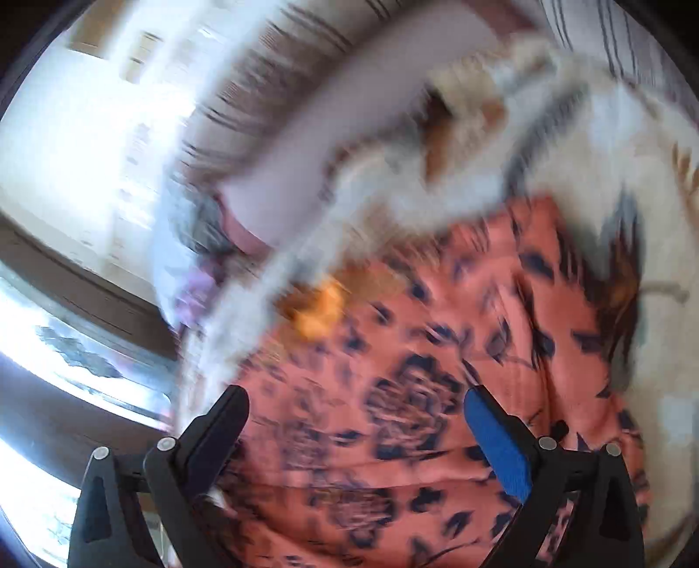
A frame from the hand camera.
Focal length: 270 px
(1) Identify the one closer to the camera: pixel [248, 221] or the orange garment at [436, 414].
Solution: The orange garment at [436, 414].
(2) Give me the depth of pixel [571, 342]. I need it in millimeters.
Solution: 106mm.
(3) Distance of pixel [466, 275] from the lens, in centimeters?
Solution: 18.1cm.
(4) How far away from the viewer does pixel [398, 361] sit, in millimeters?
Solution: 189mm.
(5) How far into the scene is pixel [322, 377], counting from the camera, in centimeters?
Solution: 24.0cm.
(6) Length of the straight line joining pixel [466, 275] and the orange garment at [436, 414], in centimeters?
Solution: 9.9cm.
